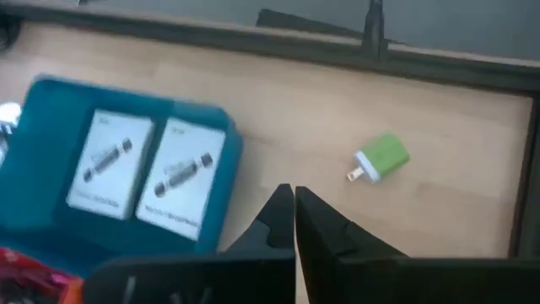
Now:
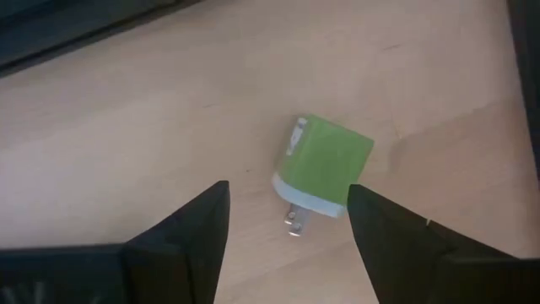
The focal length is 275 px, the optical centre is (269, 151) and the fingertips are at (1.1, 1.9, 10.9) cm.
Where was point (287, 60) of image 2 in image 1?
[393, 112]
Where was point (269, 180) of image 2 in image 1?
[352, 153]
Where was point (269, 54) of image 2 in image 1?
[387, 105]
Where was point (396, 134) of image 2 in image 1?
[425, 179]
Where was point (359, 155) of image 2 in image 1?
[400, 158]
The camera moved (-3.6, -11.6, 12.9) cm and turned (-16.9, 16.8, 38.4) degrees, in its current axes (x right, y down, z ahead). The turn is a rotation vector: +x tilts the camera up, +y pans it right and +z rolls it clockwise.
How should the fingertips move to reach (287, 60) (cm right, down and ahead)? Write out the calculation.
Same point in image 1: (393, 112)
Lens distortion: small
Corrected for the turn = (393, 112) rotated by (16.9, -16.8, -38.4) degrees = (240, -15)
Parallax in y = -15 − 60 = -75 px
Pixels from centre = -15 − 151 = -166 px
Depth = (focal length × move down − pixels from centre × move ahead) / parallax = (275 × (-11.6) − (-166) × 12.9) / (-75) = (-3190 − (-2141.4)) / (-75) = -1048.6 / (-75) = 14.0 cm
Right of the camera = (x − centre x) × depth / focal length = (287 − 269) × 14.0 / 275 = 0.9 cm
Down from the camera = (y − centre y) × depth / focal length = (60 − 151) × 14.0 / 275 = -4.6 cm
From the fingertips = (right, down, depth) − fingertips = (0.9, -4.6, 14.0) − (1.1, 1.9, 10.9) = (-0.2, -6.5, 3.1) cm
If I closed now, would that point be between the fingertips? no
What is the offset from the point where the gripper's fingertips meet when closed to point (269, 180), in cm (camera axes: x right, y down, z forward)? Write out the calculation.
Same point in image 1: (352, 153)
Lens distortion: small
Corrected for the turn = (352, 153) rotated by (16.9, -16.8, -38.4) degrees = (233, 49)
Parallax in y = 49 − 180 = -131 px
Pixels from centre = 49 − 151 = -102 px
Depth = (focal length × move down − pixels from centre × move ahead) / parallax = (275 × (-11.6) − (-102) × 12.9) / (-131) = (-3190 − (-1315.8)) / (-131) = -1874.2 / (-131) = 14.3 cm
Right of the camera = (x − centre x) × depth / focal length = (269 − 269) × 14.3 / 275 = 0.0 cm
Down from the camera = (y − centre y) × depth / focal length = (180 − 151) × 14.3 / 275 = 1.5 cm
From the fingertips = (right, down, depth) − fingertips = (0.0, 1.5, 14.3) − (1.1, 1.9, 10.9) = (-1.1, -0.4, 3.4) cm
If I closed now, would that point be between the fingertips? no
